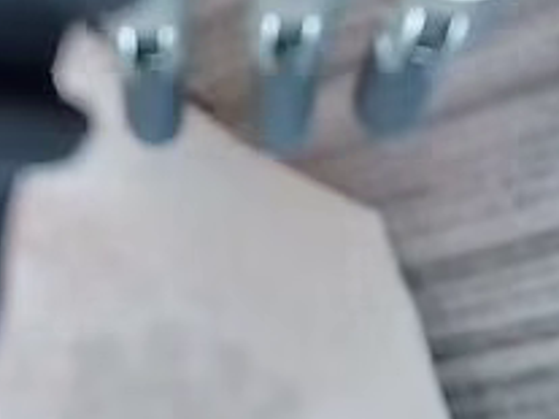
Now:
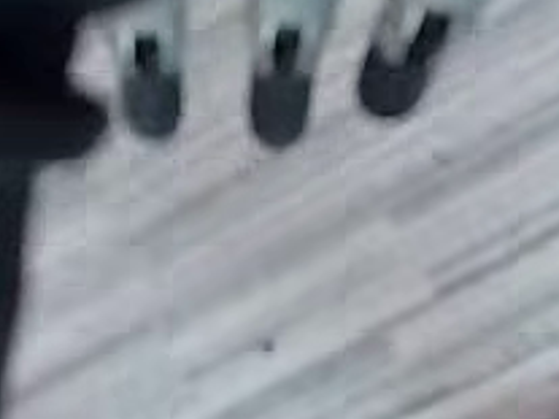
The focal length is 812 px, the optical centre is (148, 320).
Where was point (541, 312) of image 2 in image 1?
out of view
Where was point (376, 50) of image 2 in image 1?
on the gripper
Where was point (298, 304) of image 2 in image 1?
out of view
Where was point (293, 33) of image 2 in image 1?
on the gripper
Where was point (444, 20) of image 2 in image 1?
on the gripper
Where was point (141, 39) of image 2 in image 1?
on the gripper
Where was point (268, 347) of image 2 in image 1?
out of view
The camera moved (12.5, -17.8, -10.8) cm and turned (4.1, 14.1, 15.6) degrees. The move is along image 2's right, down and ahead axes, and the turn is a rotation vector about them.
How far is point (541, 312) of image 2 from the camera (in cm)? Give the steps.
Same point in image 1: out of view, so can't triangulate
Depth by eye ≈ 54.8 cm
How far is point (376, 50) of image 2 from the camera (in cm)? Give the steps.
Same point in image 1: it moves with the camera, so can't triangulate
Depth by eye ≈ 14.8 cm
